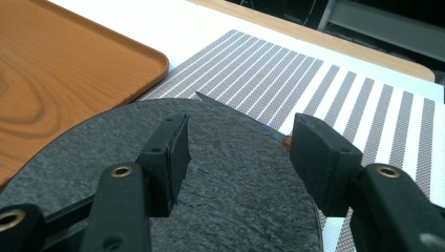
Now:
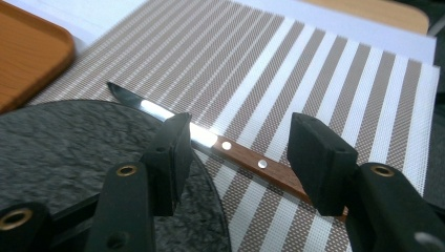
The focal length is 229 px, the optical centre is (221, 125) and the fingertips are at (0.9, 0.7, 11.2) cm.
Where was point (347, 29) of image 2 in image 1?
[374, 74]
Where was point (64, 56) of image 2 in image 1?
[161, 71]
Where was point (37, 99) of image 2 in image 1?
[143, 97]
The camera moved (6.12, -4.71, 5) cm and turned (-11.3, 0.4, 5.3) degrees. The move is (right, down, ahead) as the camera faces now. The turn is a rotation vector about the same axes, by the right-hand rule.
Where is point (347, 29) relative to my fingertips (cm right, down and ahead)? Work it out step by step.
In image 1: (374, 74)
Lens distortion: small
Without the rotation = (374, 74) rotated by (11.3, -0.4, -5.3) degrees = (375, 9)
Shift in x = 375 − 347 = 28 px
Pixels from centre = 375 − 221 = 154 px
Depth = (focal length × move right − pixels from centre × move ahead) / shift = (229 × 6.12 − 154 × 5) / 28 = (1401.48 − 770) / 28 = 631.48 / 28 = 22.6 cm
Right of the camera = (x − centre x) × depth / focal length = (347 − 221) × 22.6 / 229 = 12.4 cm
Down from the camera = (y − centre y) × depth / focal length = (29 − 125) × 22.6 / 229 = -9.5 cm
From the fingertips = (right, down, depth) − fingertips = (12.4, -9.5, 22.6) − (0.9, 0.7, 11.2) = (11.5, -10.2, 11.4) cm
Between the fingers? no
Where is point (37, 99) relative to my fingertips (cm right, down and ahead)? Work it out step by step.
In image 1: (143, 97)
Lens distortion: small
Without the rotation = (143, 97) rotated by (11.3, -0.4, -5.3) degrees = (133, 57)
Shift in x = 133 − 37 = 96 px
Pixels from centre = 133 − 221 = -88 px
Depth = (focal length × move right − pixels from centre × move ahead) / shift = (229 × 6.12 − (-88) × 5) / 96 = (1401.48 − (-440)) / 96 = 1841.48 / 96 = 19.2 cm
Right of the camera ≈ -15.7 cm
Down from the camera ≈ -2.3 cm
From the fingertips = (right, down, depth) − fingertips = (-15.7, -2.3, 19.2) − (0.9, 0.7, 11.2) = (-16.6, -3.0, 8.0) cm
Between the fingers? no
